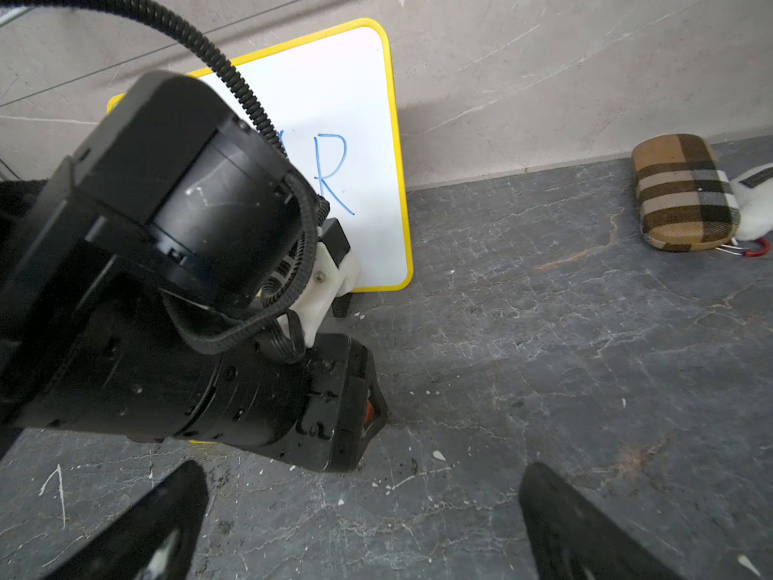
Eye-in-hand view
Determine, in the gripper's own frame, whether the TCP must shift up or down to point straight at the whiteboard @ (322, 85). up
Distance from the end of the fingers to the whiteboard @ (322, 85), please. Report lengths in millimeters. 274 millimeters
